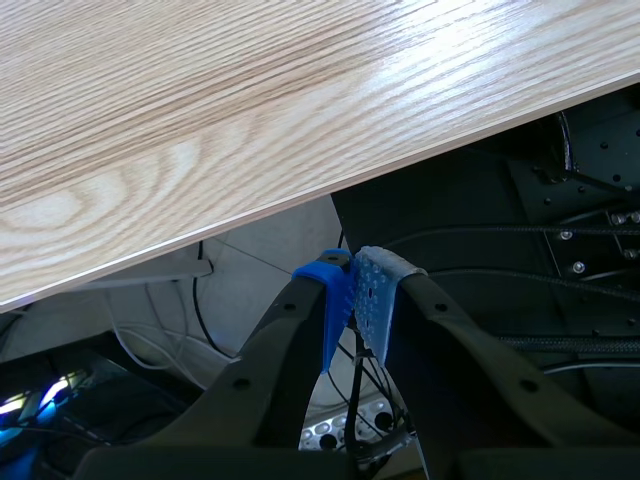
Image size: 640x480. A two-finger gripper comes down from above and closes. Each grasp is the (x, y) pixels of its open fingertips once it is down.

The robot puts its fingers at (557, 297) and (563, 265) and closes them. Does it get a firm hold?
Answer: Yes

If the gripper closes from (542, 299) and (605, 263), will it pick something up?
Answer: Yes

